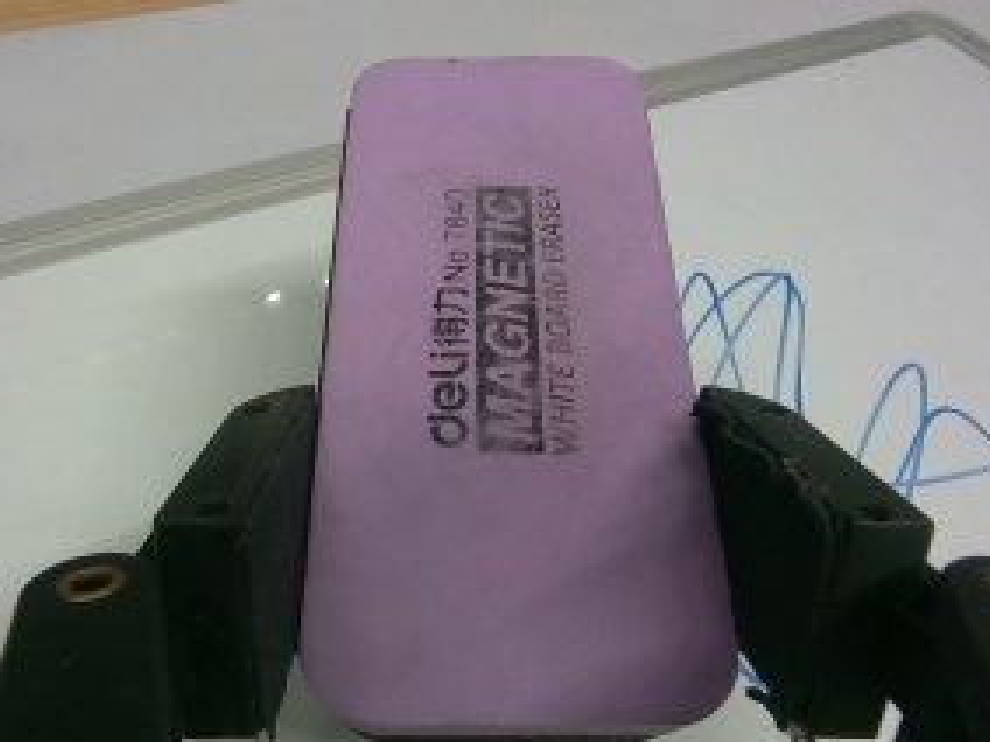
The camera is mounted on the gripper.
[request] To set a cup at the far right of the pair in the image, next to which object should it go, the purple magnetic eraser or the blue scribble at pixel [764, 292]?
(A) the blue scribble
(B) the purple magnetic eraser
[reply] (A) the blue scribble
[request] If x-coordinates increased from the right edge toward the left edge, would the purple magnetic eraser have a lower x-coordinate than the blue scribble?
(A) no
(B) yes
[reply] (A) no
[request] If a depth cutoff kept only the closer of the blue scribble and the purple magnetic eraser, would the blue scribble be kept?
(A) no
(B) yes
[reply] (A) no
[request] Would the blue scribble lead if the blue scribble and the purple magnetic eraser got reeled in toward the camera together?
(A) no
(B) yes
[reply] (A) no
